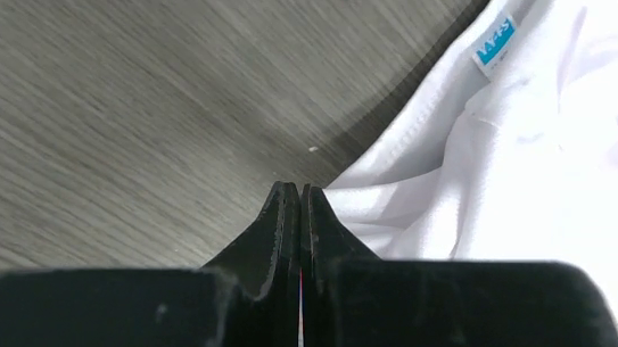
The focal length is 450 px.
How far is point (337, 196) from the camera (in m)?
0.187
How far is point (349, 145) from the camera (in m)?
0.192
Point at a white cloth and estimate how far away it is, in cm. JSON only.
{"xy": [538, 163], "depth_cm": 19.8}
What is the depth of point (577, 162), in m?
0.235
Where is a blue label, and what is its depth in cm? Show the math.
Location: (497, 39)
Endpoints: (479, 59), (512, 24)
Span in the image = sqrt((512 - 479)**2 + (59 - 24)**2) = 48 px
Real span ~ 2.1 cm
Depth = focal length * real span / span in the image = 450 * 2.1 / 48 = 19.7 cm
